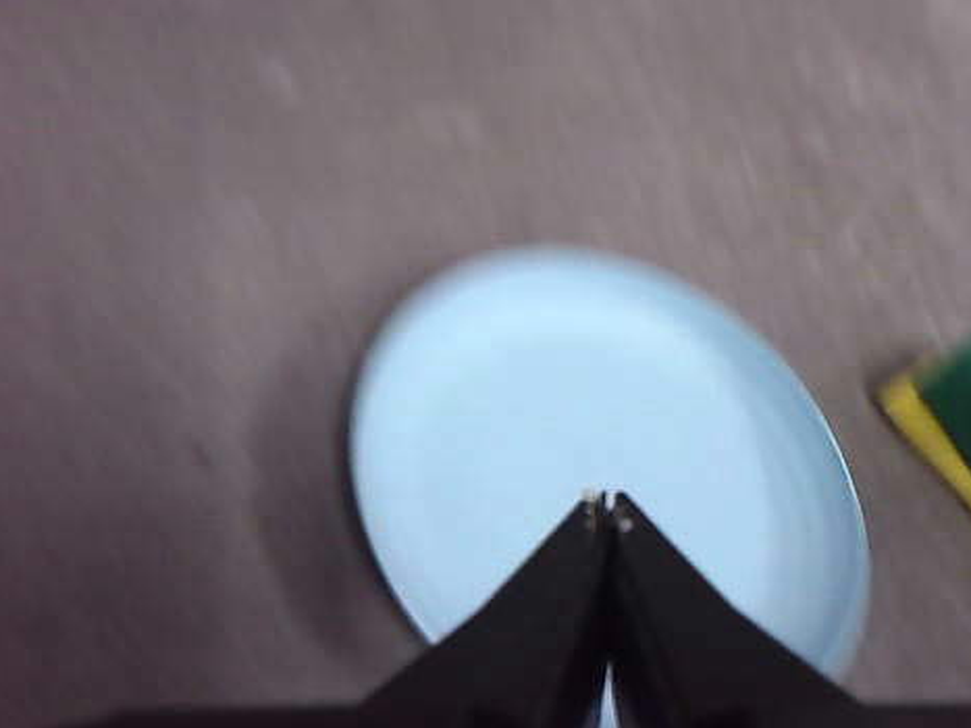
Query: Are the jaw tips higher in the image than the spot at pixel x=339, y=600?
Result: Yes.
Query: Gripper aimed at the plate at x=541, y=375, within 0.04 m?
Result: No
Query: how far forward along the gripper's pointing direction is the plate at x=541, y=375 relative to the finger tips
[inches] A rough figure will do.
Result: 9 in in the pointing direction.
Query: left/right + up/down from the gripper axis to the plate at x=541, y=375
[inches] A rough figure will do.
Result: It's 1 in to the left and 3 in down in the gripper's frame.
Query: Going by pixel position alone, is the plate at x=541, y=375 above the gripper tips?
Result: Yes.
